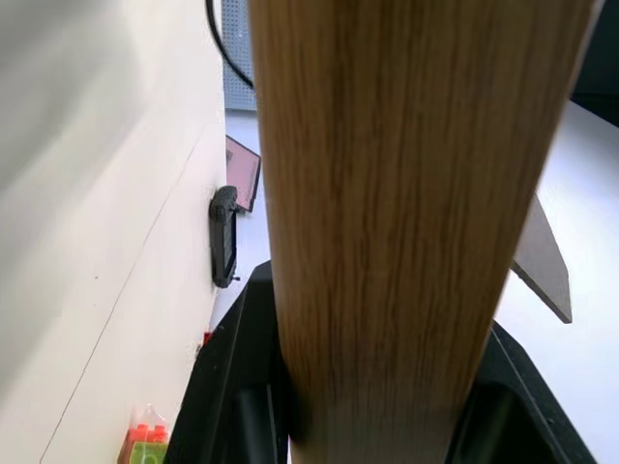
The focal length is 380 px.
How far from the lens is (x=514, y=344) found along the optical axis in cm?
6.8

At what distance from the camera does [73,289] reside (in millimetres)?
240

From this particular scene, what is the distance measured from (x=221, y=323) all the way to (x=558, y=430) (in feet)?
0.183

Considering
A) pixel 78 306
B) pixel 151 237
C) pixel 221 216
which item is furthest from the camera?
pixel 221 216

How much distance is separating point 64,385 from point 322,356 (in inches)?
10.02

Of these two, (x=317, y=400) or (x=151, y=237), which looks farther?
(x=151, y=237)

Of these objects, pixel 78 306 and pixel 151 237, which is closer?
pixel 78 306

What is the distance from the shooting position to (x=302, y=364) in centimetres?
5.9

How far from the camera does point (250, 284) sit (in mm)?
79

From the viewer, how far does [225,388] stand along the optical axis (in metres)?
0.056

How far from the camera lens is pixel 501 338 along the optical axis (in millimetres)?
67

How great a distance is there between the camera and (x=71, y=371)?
0.813ft

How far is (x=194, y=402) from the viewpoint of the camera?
0.057m

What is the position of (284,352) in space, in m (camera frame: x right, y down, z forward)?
(-0.003, 0.019, 0.061)

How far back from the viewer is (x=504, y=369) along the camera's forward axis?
0.060 metres

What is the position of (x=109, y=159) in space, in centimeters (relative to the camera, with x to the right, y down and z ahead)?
(-13.9, -5.1, 27.1)

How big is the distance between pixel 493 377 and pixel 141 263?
13.62 inches

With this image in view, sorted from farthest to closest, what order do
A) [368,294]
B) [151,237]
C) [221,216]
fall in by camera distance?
[221,216] > [151,237] > [368,294]

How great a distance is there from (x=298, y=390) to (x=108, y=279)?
0.274 meters

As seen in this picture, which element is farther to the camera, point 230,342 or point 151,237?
point 151,237

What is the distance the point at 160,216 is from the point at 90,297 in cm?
14.2

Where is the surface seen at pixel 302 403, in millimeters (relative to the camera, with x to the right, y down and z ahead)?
(0, 28, 63)

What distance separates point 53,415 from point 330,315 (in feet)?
0.851
